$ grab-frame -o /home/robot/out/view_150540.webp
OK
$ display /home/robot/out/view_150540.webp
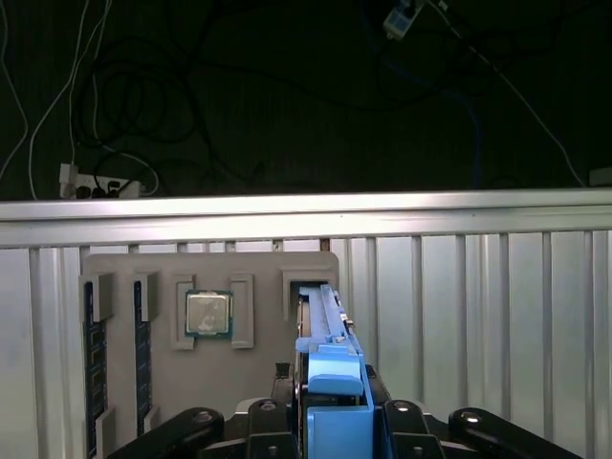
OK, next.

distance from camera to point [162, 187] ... 45in
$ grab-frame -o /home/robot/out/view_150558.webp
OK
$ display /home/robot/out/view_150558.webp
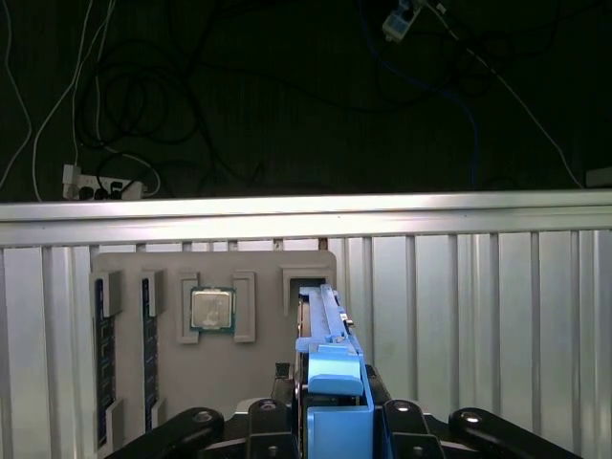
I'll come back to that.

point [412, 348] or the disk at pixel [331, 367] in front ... The disk at pixel [331, 367]
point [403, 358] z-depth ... 14in
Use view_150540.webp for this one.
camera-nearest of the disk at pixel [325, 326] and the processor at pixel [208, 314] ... The disk
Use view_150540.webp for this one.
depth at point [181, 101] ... 44in
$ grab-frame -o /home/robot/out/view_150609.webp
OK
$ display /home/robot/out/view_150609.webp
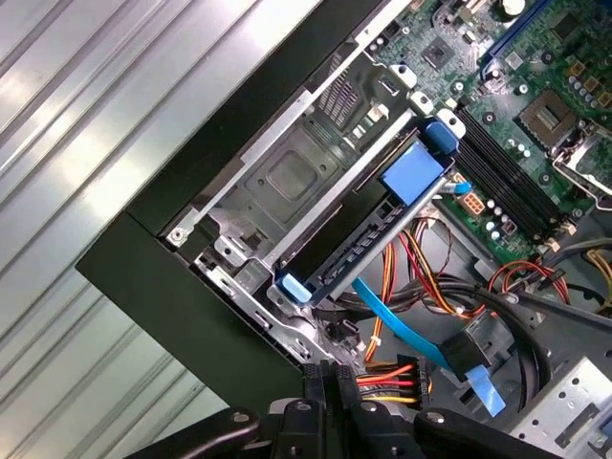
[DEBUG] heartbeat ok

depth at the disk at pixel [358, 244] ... 8in
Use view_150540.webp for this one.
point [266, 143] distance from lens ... 45in
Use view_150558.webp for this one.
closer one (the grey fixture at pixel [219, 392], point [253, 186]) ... The grey fixture at pixel [219, 392]
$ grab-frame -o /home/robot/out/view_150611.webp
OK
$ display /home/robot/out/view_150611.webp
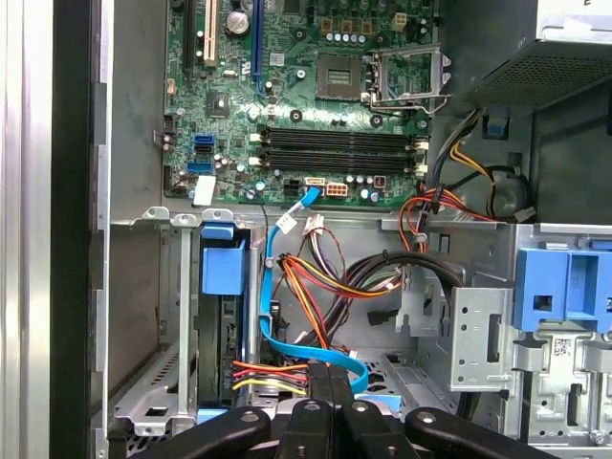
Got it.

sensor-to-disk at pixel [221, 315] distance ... 9in
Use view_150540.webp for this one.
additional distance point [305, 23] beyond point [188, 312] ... 33in
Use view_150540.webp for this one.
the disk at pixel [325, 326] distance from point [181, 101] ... 44in
